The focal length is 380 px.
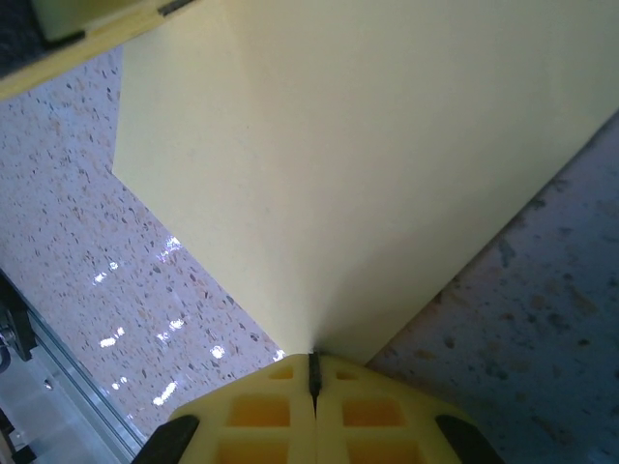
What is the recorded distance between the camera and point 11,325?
281mm

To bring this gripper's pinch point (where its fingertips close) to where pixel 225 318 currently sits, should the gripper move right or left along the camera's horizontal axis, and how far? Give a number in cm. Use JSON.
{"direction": "left", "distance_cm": 2.7}

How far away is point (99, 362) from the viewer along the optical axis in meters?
0.210

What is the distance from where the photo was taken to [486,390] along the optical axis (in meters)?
0.068

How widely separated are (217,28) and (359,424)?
0.083 meters

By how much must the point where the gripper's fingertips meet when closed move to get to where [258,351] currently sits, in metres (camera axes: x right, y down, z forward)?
(-0.016, -0.002, 0.015)

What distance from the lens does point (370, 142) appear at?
0.211 feet

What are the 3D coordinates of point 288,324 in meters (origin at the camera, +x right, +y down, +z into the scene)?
(-0.006, 0.022, 0.095)

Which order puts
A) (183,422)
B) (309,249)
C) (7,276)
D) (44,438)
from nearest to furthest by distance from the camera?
(183,422) → (309,249) → (7,276) → (44,438)

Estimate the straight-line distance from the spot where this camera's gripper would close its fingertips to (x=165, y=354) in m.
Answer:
0.083

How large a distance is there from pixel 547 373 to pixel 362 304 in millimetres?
34

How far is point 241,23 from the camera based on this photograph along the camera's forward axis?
0.072 m

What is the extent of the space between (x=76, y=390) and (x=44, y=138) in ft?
0.644

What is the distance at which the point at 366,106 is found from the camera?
2.46 inches

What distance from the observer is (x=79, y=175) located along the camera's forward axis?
13.9 centimetres

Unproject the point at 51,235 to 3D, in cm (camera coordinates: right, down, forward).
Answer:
(-12.6, 0.0, 18.3)

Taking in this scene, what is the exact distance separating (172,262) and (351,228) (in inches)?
2.77

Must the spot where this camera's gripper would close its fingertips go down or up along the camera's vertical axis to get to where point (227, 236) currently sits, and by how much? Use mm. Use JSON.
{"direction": "up", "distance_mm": 34}

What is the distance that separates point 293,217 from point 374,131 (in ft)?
0.088

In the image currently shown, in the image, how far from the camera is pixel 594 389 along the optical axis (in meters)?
0.057

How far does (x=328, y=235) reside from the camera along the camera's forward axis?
0.254 feet

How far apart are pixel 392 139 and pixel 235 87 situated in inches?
1.44

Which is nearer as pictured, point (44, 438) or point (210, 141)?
point (210, 141)

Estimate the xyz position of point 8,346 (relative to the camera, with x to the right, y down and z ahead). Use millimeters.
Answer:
(-280, 102, 346)

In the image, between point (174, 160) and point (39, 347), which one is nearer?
point (174, 160)

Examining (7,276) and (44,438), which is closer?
(7,276)

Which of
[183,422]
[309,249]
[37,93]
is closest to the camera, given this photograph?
[183,422]
